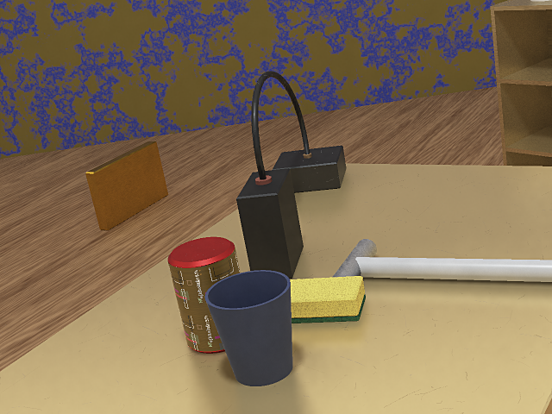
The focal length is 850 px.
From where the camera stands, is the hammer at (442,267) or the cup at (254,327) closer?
The cup
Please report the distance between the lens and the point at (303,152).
~1.435 m
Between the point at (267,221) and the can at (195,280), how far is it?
~0.183 m
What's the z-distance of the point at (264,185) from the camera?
~1.072 m
